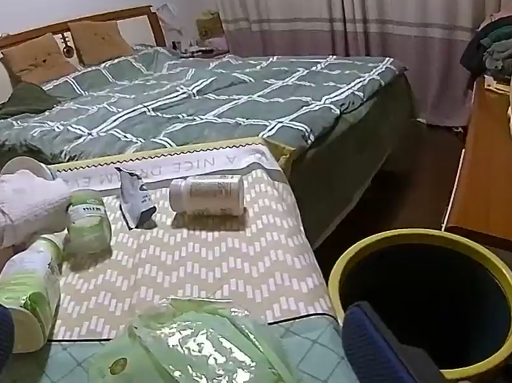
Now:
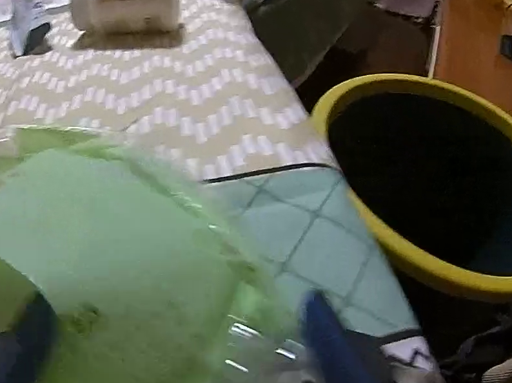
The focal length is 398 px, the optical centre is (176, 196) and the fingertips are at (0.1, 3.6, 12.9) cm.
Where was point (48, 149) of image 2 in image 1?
[190, 310]
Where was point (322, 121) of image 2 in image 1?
[338, 276]
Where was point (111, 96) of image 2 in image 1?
[203, 269]
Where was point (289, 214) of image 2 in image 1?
[301, 342]
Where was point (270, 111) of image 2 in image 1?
[297, 280]
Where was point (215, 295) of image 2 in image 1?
out of view
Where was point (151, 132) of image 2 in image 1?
[229, 295]
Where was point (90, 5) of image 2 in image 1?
[183, 198]
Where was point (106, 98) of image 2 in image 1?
[200, 271]
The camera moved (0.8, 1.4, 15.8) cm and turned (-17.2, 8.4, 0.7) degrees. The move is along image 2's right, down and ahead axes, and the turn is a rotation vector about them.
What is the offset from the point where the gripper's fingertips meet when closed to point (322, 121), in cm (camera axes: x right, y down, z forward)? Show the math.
Same point in image 1: (338, 276)
Lens distortion: too large to triangulate
Depth ≈ 26.8 cm
Right of the camera ≈ 10.4 cm
Down from the camera ≈ -5.4 cm
From the fingertips = (right, down, depth) - fingertips = (10.4, -5.4, 26.8) - (0.1, 3.6, 12.9) = (10.3, -9.0, 13.9) cm
If I closed now, would that point be between the fingertips? no
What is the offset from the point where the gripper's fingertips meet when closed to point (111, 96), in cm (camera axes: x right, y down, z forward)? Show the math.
Same point in image 1: (203, 269)
Lens distortion: too large to triangulate
Depth ≈ 22.7 cm
Right of the camera ≈ -3.8 cm
Down from the camera ≈ -5.9 cm
From the fingertips = (right, down, depth) - fingertips = (-3.8, -5.9, 22.7) - (0.1, 3.6, 12.9) = (-3.9, -9.5, 9.8) cm
If I closed now, would that point be between the fingertips? no
